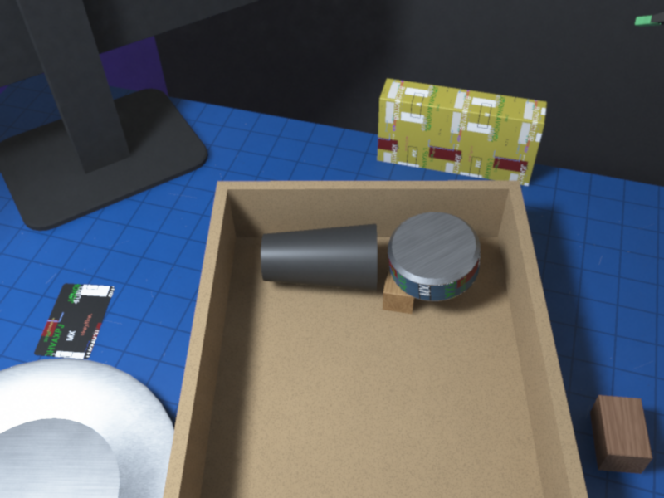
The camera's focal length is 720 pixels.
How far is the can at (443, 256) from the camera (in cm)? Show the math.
True span ≈ 8.2 cm
Endpoints: (388, 256), (479, 256)
Apparent span = 479 - 388 = 91 px
Depth = focal length × true span / apparent span = 720 × 8.2 / 91 = 64.9 cm
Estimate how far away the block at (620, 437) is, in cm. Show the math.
True span ≈ 6.0 cm
Endpoints: (615, 397), (626, 472)
Apparent span = √((626 - 615)² + (472 - 397)²) = 76 px
Depth = focal length × true span / apparent span = 720 × 6.0 / 76 = 56.8 cm
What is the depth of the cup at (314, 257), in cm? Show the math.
True span ≈ 11.0 cm
Endpoints: (261, 257), (377, 257)
Apparent span = 377 - 261 = 116 px
Depth = focal length × true span / apparent span = 720 × 11.0 / 116 = 68.3 cm
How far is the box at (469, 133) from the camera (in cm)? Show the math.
True span ≈ 17.3 cm
Endpoints: (379, 119), (538, 144)
Apparent span = √((538 - 379)² + (144 - 119)²) = 161 px
Depth = focal length × true span / apparent span = 720 × 17.3 / 161 = 77.4 cm
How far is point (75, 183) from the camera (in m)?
0.816
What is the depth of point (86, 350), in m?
0.680
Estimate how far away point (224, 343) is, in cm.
68.0
